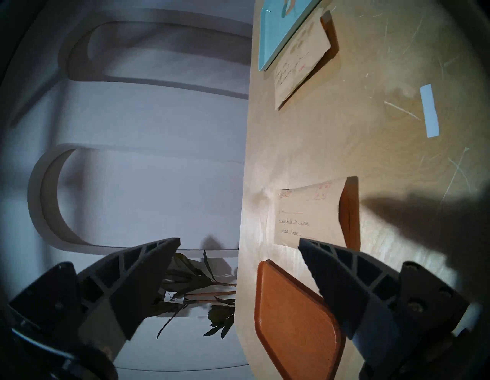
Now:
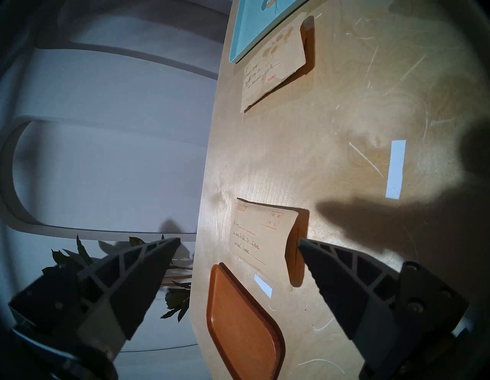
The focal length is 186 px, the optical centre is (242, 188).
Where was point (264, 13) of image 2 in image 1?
[285, 20]
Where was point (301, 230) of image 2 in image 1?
[351, 199]
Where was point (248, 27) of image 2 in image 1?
[272, 36]
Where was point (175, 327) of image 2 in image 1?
[219, 346]
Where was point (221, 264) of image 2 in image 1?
[268, 260]
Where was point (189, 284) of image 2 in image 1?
[233, 300]
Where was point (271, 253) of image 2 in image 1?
[322, 224]
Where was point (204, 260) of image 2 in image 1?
[248, 263]
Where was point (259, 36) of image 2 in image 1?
[284, 40]
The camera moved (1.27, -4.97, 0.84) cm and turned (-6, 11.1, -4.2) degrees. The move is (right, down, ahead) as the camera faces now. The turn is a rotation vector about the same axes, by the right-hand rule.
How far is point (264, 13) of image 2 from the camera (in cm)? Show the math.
In image 1: (285, 20)
Lens distortion: too large to triangulate
Estimated depth ≈ 31.7 cm
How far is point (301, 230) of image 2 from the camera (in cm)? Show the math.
In image 1: (351, 199)
Lens distortion: too large to triangulate
Estimated depth ≈ 20.4 cm
